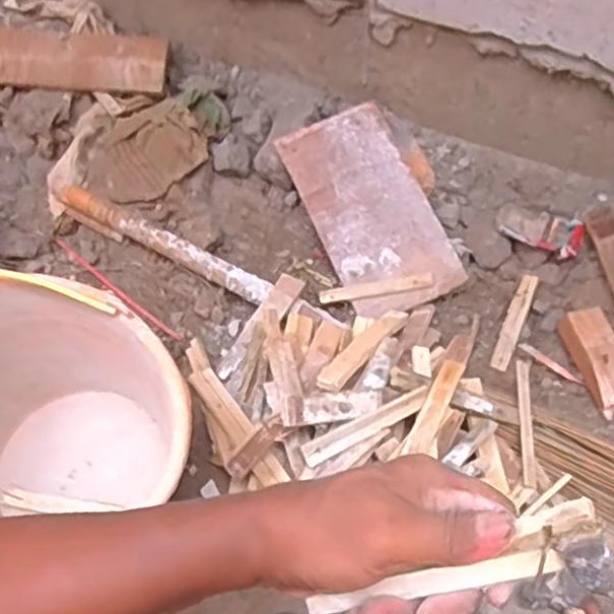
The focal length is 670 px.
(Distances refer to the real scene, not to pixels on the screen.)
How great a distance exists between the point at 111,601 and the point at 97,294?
448 millimetres

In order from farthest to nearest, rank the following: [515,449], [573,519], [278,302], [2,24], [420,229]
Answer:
[2,24], [420,229], [278,302], [515,449], [573,519]

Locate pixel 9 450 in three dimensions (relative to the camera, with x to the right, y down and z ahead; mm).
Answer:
(-374, 184, 847)

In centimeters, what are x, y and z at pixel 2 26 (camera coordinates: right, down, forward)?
(-49.6, -44.5, 122.7)

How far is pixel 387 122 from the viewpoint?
107.4 cm

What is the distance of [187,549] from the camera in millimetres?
291

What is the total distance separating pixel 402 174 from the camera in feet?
3.39

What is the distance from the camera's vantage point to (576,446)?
0.85 m

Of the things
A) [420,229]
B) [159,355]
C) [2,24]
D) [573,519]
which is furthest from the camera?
[2,24]

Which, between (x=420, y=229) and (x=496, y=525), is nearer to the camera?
(x=496, y=525)

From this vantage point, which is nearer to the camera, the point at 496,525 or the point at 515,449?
the point at 496,525

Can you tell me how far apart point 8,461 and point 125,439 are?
14.3cm

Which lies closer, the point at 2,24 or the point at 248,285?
the point at 248,285

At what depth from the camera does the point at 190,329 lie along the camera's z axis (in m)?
0.96

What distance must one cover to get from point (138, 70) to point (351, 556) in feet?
3.40

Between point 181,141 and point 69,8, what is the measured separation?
0.32 metres

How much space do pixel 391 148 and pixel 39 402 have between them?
0.61 metres

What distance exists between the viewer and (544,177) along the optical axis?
107.4cm

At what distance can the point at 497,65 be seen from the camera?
1.00m

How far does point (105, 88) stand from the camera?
3.788 ft

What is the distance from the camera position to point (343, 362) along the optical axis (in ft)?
2.47

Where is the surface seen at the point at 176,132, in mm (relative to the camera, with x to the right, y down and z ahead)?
(-199, -258, 1110)

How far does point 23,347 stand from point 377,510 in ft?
2.06
